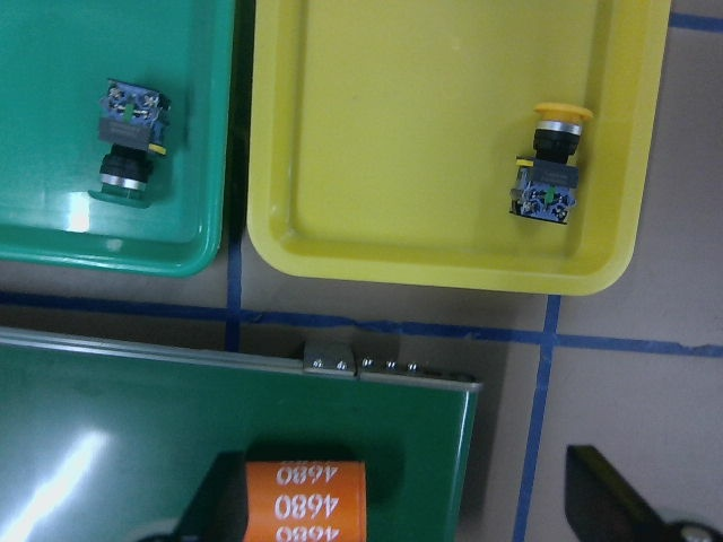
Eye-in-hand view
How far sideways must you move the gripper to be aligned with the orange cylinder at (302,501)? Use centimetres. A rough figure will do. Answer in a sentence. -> The left-right offset of the orange cylinder at (302,501) with respect to the end effector is 5 centimetres left.
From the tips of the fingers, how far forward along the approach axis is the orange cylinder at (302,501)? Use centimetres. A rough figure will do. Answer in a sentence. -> Looking down the gripper's axis, the fingertips are behind the orange cylinder at (302,501) by 12 centimetres.
